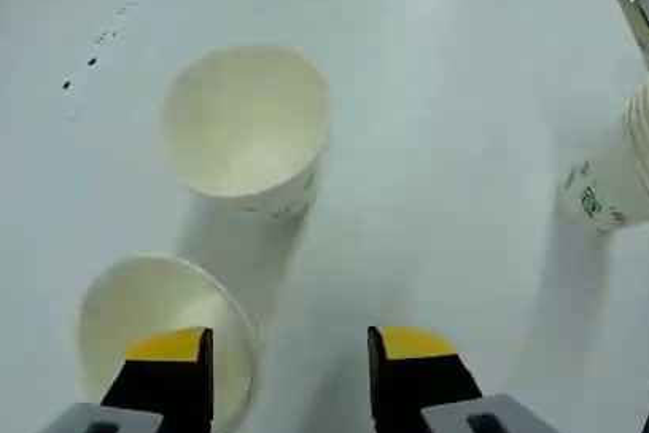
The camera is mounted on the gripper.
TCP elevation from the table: 0.06 metres
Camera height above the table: 0.19 metres
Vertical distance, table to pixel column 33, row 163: 0.00 metres
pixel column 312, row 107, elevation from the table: 0.08 metres
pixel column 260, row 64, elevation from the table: 0.08 metres
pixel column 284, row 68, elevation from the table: 0.08 metres
